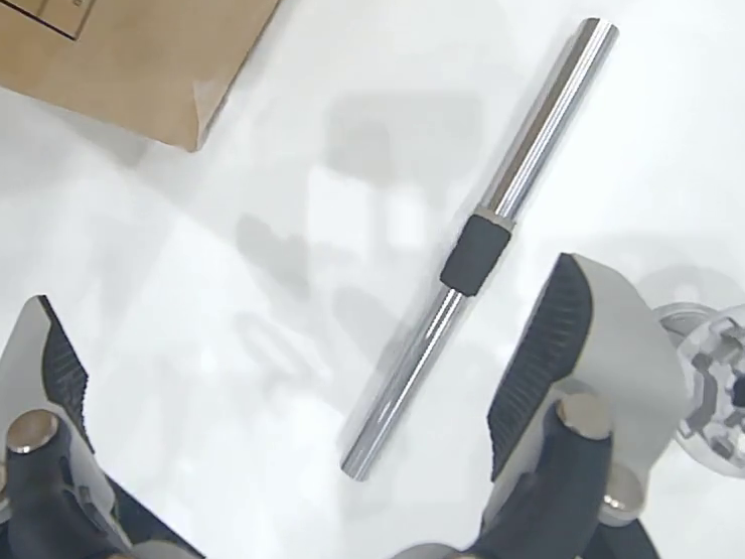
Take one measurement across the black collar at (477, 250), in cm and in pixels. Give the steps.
Physical size ≈ 3.6 cm
Opposite edges: (455, 291), (496, 216)
Size in the image = √((496 - 455)² + (291 - 216)²) = 85 px
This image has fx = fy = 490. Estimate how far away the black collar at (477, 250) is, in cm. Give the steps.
Distance from the camera = focal length · physical size / size in the image = 490 · 3.6 / 85 = 20.8 cm
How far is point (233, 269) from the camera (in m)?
0.256
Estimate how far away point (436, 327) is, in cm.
21.6
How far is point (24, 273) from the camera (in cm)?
29.4
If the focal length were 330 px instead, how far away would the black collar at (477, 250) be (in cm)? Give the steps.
Distance from the camera = focal length · physical size / size in the image = 330 · 3.6 / 85 = 14.0 cm
